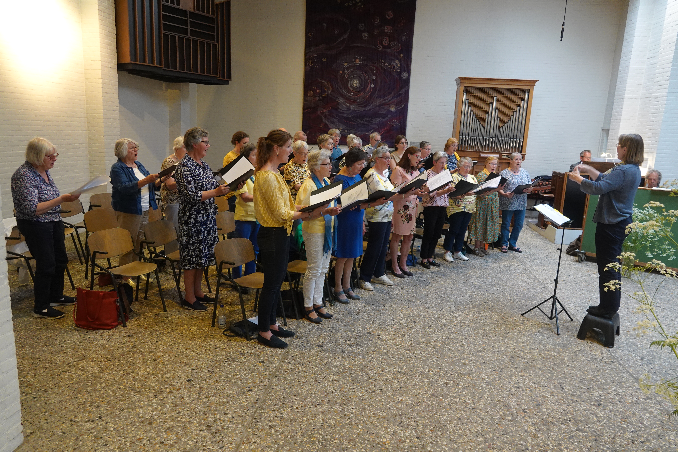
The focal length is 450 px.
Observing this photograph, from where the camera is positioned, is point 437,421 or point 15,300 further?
point 15,300

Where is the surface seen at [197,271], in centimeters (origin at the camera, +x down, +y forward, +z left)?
(43, 430, 134)

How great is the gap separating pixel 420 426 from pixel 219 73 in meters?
8.23

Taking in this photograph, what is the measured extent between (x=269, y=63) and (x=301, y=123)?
5.08 feet

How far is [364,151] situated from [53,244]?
113 inches

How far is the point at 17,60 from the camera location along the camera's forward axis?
6.07 meters

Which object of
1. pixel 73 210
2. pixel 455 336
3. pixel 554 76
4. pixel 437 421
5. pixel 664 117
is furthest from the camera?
pixel 554 76

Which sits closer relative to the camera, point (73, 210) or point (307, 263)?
point (307, 263)

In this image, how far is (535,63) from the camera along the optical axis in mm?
10141

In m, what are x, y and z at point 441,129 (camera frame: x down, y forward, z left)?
(-2.24, 10.56, -2.39)

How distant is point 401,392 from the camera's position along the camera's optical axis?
313cm

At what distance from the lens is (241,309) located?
174 inches

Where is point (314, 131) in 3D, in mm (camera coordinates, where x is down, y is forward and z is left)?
(-2246, 10719, 588)

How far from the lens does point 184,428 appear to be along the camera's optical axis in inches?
105

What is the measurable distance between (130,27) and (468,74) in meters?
6.96

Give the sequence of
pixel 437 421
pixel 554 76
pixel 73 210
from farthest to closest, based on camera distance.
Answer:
pixel 554 76, pixel 73 210, pixel 437 421

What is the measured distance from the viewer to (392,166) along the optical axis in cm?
641

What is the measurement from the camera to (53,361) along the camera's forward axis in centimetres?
331

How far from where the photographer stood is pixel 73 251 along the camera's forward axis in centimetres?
609

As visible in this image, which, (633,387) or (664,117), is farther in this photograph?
(664,117)

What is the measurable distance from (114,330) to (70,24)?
5328 millimetres

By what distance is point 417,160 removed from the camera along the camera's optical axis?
5.54 metres

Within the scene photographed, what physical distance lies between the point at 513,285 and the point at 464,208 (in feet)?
4.17
